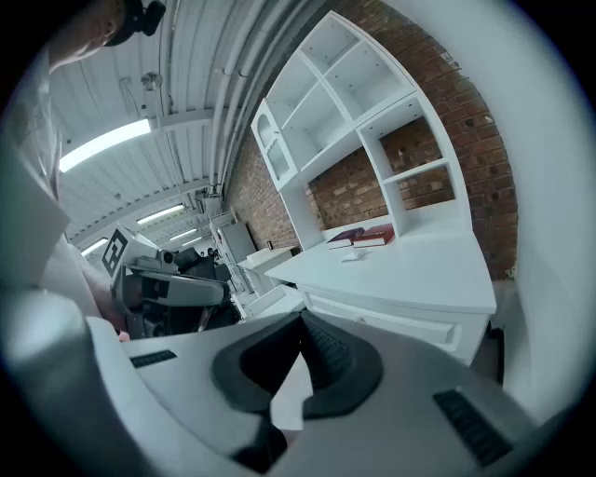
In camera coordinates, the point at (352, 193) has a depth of 36.2 inches.
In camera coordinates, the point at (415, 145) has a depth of 20.1 inches.
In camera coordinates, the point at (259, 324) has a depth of 3.2 inches.
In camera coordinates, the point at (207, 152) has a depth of 84.7 inches.
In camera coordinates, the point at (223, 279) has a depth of 117.2 inches.
